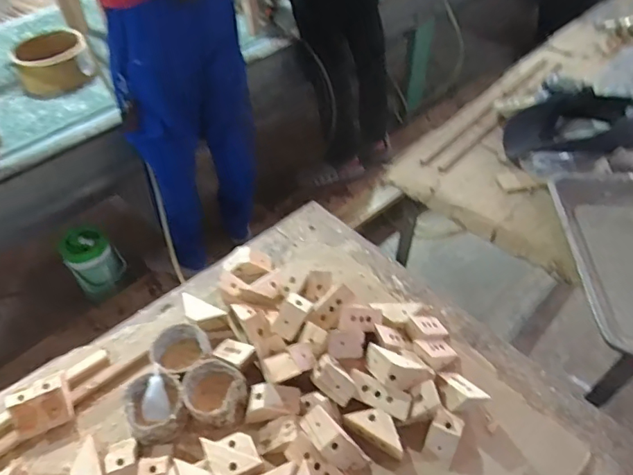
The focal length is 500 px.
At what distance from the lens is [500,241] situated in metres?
0.977

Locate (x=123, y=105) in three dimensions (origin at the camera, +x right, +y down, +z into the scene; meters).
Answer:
(-0.544, -0.372, 1.380)

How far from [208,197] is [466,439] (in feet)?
4.110

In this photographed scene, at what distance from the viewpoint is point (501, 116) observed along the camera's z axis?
3.987 feet

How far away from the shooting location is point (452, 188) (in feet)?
3.415

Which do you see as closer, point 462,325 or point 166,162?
point 462,325

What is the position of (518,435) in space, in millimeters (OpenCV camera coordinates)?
(268, 263, 666)

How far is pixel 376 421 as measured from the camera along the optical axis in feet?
2.117

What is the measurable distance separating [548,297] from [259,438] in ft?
4.612

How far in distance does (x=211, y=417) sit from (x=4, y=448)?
281 mm

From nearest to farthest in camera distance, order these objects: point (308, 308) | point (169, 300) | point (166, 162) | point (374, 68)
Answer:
point (308, 308), point (169, 300), point (166, 162), point (374, 68)

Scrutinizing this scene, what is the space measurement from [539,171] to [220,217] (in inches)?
42.78

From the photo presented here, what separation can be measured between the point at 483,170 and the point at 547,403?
1.773 feet

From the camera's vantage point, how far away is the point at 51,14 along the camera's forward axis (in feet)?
6.563

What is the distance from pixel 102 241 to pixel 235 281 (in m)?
1.088

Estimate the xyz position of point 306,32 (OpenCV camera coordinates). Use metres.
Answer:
(-0.037, -0.730, 1.798)

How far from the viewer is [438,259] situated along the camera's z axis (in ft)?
6.728

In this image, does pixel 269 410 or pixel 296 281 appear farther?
pixel 296 281

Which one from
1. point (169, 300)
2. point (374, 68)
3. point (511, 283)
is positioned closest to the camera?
point (169, 300)

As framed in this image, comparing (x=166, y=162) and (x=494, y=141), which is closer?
(x=494, y=141)

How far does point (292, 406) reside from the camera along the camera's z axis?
645mm

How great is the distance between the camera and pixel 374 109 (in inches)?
81.85

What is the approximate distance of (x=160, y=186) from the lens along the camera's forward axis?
4.882 feet
